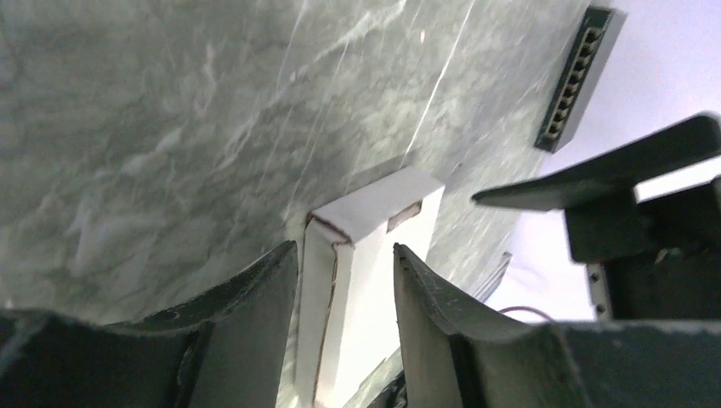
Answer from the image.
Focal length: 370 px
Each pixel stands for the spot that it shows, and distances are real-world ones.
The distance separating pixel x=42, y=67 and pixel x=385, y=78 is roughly 5 inches.
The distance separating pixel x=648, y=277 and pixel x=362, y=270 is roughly 7 inches.
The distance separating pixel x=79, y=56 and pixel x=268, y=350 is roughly 3 inches.
